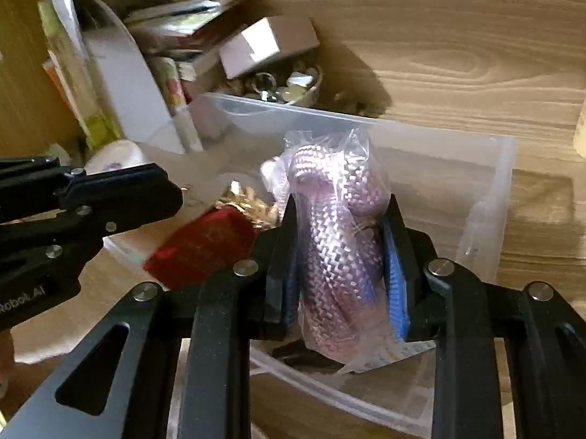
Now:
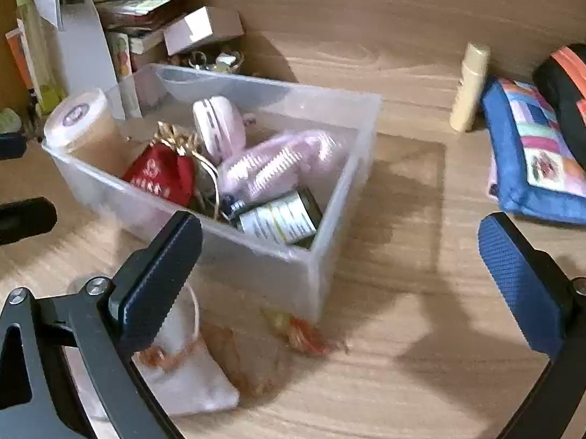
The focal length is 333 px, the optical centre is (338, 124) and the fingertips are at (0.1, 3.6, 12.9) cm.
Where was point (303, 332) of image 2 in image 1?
out of view
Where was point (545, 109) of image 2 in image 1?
out of view
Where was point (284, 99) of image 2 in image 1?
[382, 141]
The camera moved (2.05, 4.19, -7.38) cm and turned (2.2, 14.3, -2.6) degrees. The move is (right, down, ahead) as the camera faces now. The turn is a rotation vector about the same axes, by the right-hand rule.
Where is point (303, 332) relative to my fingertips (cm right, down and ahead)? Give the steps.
In image 1: out of view, so can't triangulate
Depth by eye ≈ 16.4 cm
Right of the camera ≈ -2.1 cm
Down from the camera ≈ 12.0 cm
Offset = (right, down, depth) − fingertips = (-2.1, 12.0, 16.4) − (0.1, 3.6, 12.9) = (-2.2, 8.4, 3.5) cm
Between the fingers? no
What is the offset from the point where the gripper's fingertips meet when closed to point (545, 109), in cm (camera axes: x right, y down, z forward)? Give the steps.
In image 1: out of view, so can't triangulate
Depth by eye ≈ 29.2 cm
Right of the camera ≈ 21.0 cm
Down from the camera ≈ -1.5 cm
Offset = (right, down, depth) − fingertips = (21.0, -1.5, 29.2) − (0.1, 3.6, 12.9) = (20.9, -5.1, 16.3) cm
Between the fingers? no
